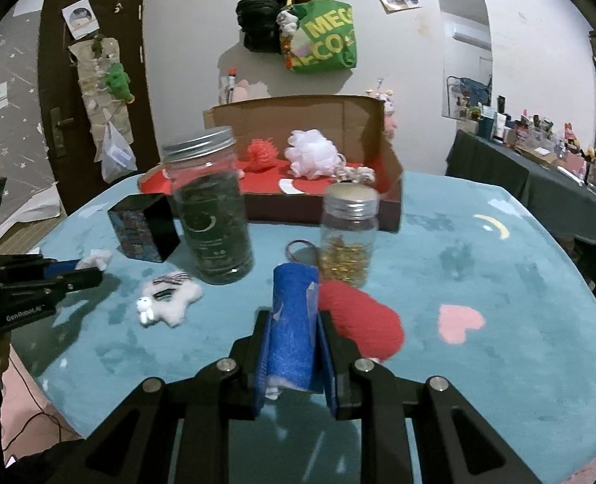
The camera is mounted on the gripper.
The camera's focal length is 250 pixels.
I'm trying to figure out if the spot at pixel <189, 232> or the spot at pixel <327, 299> is closer to the camera. Which?
The spot at pixel <327, 299>.
I'm trying to figure out if the red plush heart at <358, 323> or the spot at pixel <504, 289> is closer to the camera. Which?
The red plush heart at <358, 323>.
I'm trying to figure out if the spot at pixel <121, 273> or the spot at pixel <476, 343> is closer to the camera. Which?
The spot at pixel <476, 343>.
What's the distance between the spot at pixel <121, 273> and the red plush heart at <358, 323>?
Estimated: 249 millimeters.
Say the depth of the spot at pixel <171, 373>.
About 136 millimeters from the camera.
